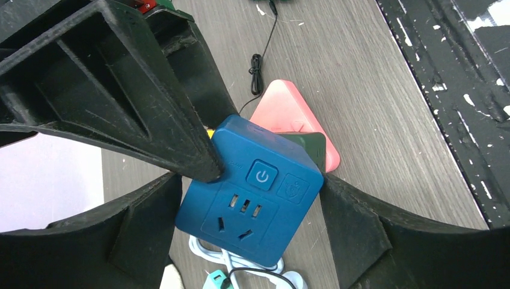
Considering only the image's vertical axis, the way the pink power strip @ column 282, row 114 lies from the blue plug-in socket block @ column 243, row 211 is up.
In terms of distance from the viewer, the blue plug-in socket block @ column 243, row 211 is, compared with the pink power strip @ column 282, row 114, closer.
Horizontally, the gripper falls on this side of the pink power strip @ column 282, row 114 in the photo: left
